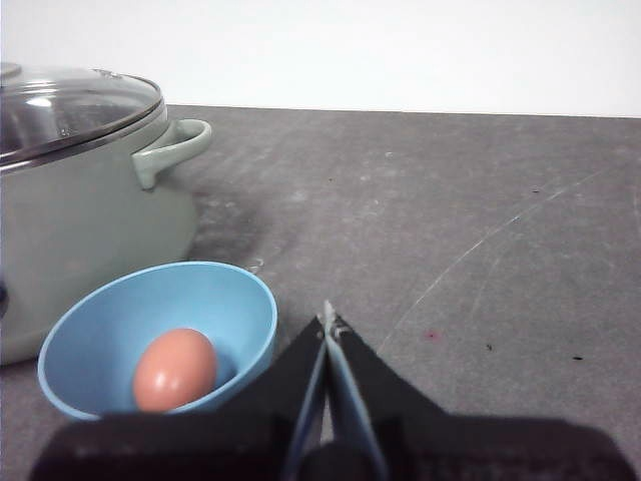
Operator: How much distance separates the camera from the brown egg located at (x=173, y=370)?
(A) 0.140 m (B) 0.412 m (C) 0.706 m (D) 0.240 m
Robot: (D)
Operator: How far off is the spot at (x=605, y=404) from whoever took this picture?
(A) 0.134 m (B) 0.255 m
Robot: (B)
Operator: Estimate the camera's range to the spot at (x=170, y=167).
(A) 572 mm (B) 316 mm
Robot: (B)
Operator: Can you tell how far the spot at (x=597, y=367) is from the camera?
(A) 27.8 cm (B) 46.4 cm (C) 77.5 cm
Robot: (A)
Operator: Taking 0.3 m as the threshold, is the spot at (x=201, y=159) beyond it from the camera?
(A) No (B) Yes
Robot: (B)
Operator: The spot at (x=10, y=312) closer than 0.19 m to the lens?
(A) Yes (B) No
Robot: (B)
